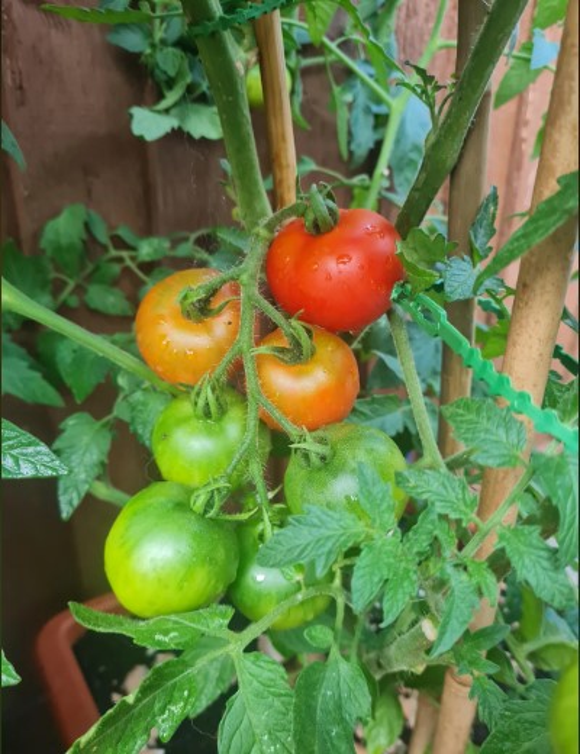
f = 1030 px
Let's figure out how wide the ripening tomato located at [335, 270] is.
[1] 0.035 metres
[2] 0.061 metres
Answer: 2
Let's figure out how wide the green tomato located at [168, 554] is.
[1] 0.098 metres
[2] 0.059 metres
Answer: 2
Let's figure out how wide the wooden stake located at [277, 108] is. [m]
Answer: 0.013 metres
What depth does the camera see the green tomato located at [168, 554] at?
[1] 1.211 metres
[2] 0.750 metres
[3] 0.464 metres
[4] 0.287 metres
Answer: 3
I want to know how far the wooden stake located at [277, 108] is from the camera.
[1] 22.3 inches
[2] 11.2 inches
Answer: 1
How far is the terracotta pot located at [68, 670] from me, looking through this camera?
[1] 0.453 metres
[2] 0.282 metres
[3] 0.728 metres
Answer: 3
